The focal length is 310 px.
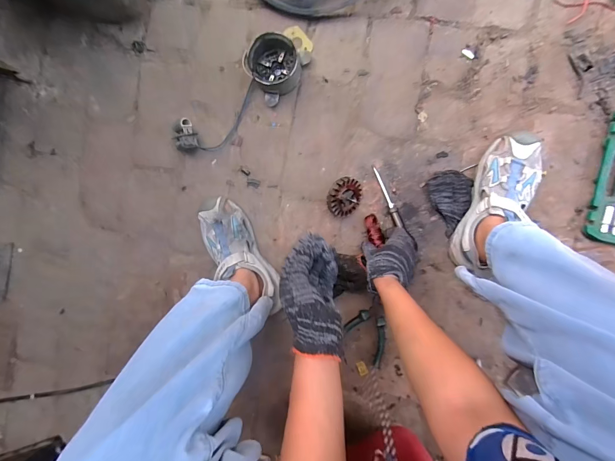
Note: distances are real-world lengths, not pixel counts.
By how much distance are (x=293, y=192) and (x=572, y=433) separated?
0.544 meters

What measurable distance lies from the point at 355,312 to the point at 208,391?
0.380 m

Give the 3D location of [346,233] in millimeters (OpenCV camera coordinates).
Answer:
(82, 7, 652)

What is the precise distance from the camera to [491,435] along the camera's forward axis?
27.3cm

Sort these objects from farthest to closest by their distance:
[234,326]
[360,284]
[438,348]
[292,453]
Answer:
[360,284], [234,326], [438,348], [292,453]

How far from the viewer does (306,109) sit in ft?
2.167

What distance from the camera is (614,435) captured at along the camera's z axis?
227mm

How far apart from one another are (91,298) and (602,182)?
1098 millimetres

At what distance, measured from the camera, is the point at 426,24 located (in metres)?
0.631

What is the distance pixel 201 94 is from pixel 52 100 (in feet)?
1.143

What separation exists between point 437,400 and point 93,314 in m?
0.759

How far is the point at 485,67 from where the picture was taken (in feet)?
2.053

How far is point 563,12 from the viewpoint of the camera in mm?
614

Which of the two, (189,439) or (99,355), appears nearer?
(189,439)

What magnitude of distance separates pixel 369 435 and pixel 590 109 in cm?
78.3

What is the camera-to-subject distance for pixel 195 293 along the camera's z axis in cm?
50.9

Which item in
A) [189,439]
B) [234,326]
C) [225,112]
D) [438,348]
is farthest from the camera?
[225,112]

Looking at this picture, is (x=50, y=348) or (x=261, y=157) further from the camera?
(x=50, y=348)

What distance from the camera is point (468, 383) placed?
13.20 inches

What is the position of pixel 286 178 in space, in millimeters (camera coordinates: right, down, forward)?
(-45, -111, 672)

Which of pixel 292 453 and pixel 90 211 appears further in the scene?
pixel 90 211

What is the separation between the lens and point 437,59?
0.632m

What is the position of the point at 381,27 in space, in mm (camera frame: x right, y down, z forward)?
(151, -413, 639)
